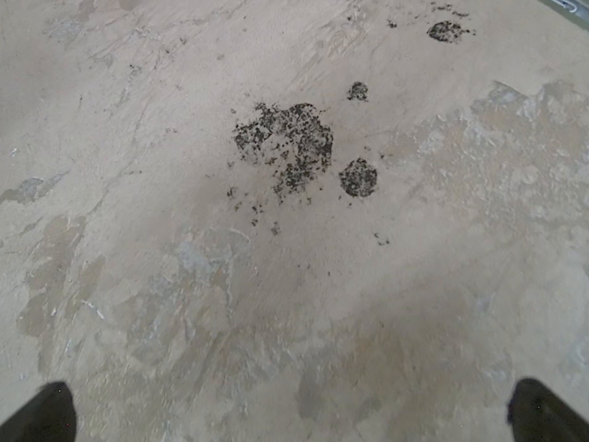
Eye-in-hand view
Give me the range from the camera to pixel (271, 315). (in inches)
Pixel (271, 315) sits about 7.8 inches away.
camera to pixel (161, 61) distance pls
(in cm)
The camera is 26.8 centimetres from pixel (161, 61).
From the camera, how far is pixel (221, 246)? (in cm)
Close to 21.4 centimetres.
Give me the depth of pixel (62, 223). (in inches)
Around 9.4 inches.
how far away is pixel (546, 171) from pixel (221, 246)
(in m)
~0.152 metres
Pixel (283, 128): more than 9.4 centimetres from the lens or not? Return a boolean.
True
